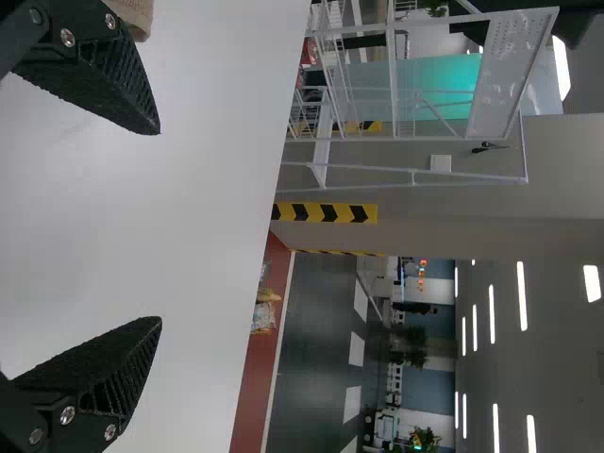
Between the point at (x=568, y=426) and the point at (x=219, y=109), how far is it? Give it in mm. ~5233 mm
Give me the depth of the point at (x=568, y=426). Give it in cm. ~404.8 cm
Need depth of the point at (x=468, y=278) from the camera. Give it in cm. ~971.5 cm
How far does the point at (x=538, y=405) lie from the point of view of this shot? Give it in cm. ~499.5 cm
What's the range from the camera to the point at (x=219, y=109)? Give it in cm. ~46.0 cm
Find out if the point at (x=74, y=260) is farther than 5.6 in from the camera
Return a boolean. True
